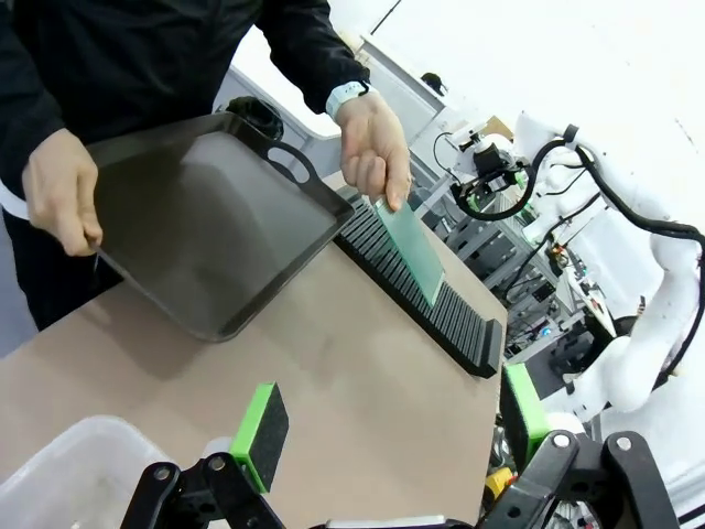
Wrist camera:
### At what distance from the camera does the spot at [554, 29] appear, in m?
3.0 m

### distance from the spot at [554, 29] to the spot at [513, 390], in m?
4.1 m

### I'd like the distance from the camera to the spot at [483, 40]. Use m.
3.3 m

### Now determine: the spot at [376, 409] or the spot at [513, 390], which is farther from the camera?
the spot at [376, 409]

